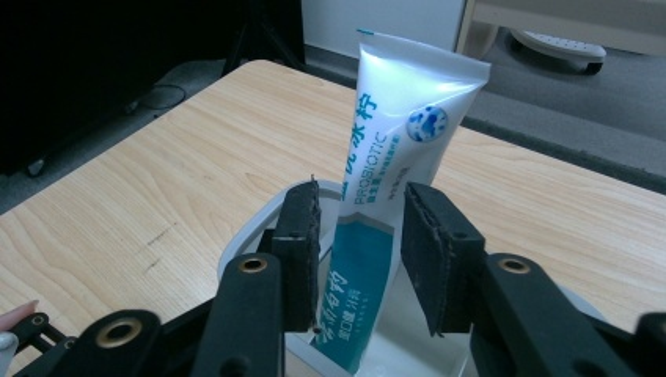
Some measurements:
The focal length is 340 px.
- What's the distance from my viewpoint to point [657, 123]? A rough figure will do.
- 1.2 m
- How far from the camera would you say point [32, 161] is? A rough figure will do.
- 1.2 m
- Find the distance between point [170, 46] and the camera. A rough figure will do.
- 1.4 m
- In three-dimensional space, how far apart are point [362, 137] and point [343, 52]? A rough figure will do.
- 1.5 m
